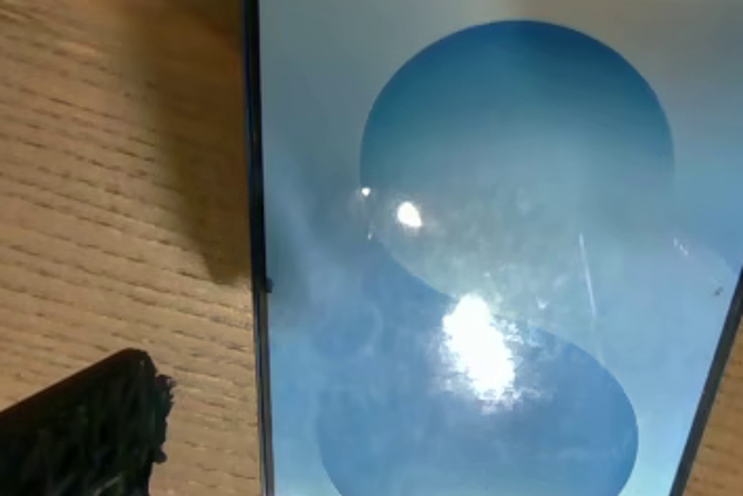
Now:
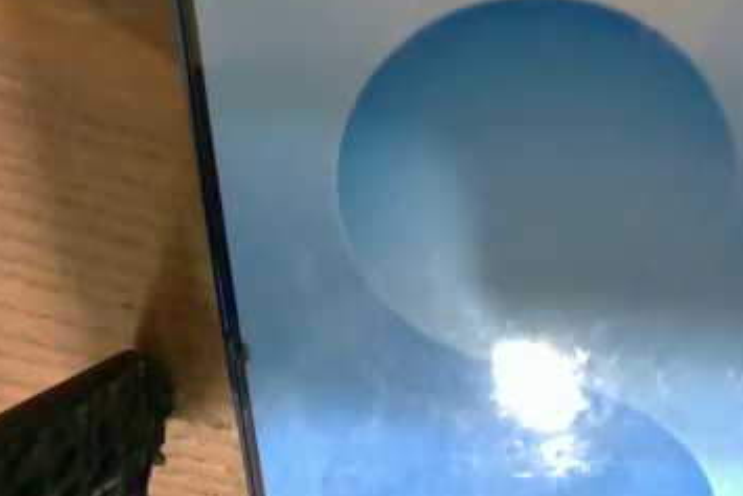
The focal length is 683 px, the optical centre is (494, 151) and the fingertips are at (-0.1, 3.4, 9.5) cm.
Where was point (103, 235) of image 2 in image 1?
[152, 181]
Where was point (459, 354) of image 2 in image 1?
[444, 296]
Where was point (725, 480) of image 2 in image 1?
[646, 410]
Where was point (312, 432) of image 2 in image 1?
[318, 356]
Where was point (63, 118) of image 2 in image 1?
[129, 82]
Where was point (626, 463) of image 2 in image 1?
[570, 392]
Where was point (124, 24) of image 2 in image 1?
[190, 9]
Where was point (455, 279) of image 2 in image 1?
[447, 233]
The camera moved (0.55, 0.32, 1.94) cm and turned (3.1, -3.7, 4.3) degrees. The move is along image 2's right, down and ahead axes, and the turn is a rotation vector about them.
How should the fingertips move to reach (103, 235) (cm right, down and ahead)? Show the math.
Same point in image 1: (152, 181)
Lens distortion: small
With the camera's turn undone = (152, 181) rotated by (-3.1, 3.7, -4.3) degrees = (208, 240)
Shift in x = 208 - 103 = 105 px
Pixels from centre = 208 - 494 = -286 px
Depth = (focal length * move right - pixels from centre * move ahead) / shift = (683 * 0.55 - (-286) * 1.94) / 105 = (375.65 - (-554.84)) / 105 = 930.49 / 105 = 8.9 cm
Right of the camera = (x - centre x) * depth / focal length = (103 - 494) * 8.9 / 683 = -5.1 cm
Down from the camera = (y - centre y) * depth / focal length = (235 - 151) * 8.9 / 683 = 1.1 cm
From the fingertips = (right, down, depth) - fingertips = (-5.1, 1.1, 8.9) - (-0.1, 3.4, 9.5) = (-5.0, -2.3, -0.6) cm
Would closing now pinch that exact spot? no
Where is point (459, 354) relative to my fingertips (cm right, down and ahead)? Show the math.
Same point in image 1: (444, 296)
Lens distortion: small
With the camera's turn undone = (444, 296) rotated by (-3.1, 3.7, -4.3) degrees = (500, 336)
Shift in x = 500 - 459 = 41 px
Pixels from centre = 500 - 494 = 6 px
Depth = (focal length * move right - pixels from centre * move ahead) / shift = (683 * 0.55 - 6 * 1.94) / 41 = (375.65 - 11.64) / 41 = 364.01 / 41 = 8.9 cm
Right of the camera = (x - centre x) * depth / focal length = (459 - 494) * 8.9 / 683 = -0.5 cm
Down from the camera = (y - centre y) * depth / focal length = (354 - 151) * 8.9 / 683 = 2.6 cm
From the fingertips = (right, down, depth) - fingertips = (-0.5, 2.6, 8.9) - (-0.1, 3.4, 9.5) = (-0.4, -0.8, -0.6) cm
Would closing now pinch that exact spot? yes
